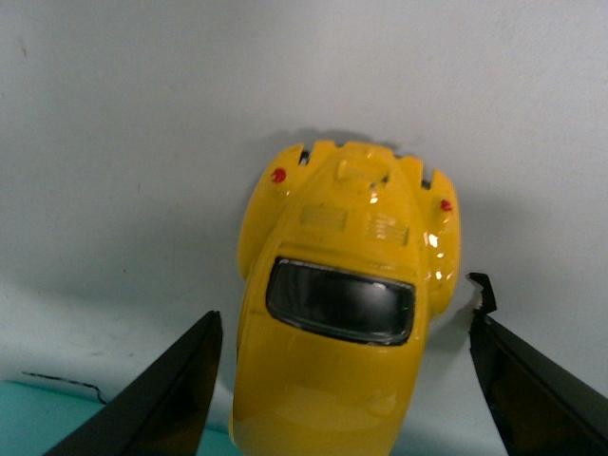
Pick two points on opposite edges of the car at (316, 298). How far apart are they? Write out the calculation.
Real span ≈ 4.5 cm
Edge pixels: (244, 295), (448, 306)
Apparent span = √((448 - 244)² + (306 - 295)²) = 204 px
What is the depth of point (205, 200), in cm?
10.1
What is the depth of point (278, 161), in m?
0.083
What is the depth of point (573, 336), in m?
0.102
